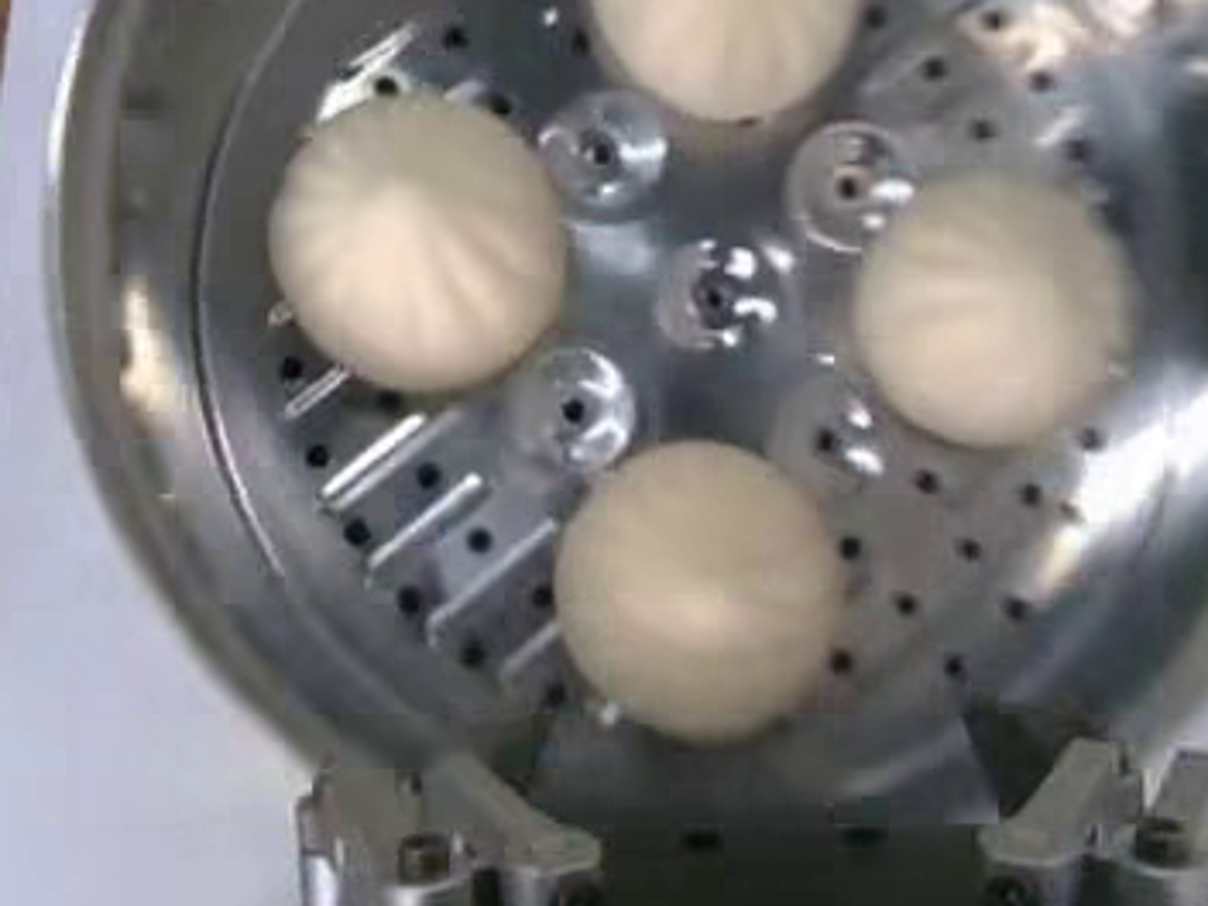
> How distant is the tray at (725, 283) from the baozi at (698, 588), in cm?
About 9.9 centimetres.
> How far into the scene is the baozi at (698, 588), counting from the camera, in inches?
About 10.4 inches.
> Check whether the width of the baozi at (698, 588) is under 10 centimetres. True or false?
True.
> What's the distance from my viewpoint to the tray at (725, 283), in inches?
About 12.7 inches.
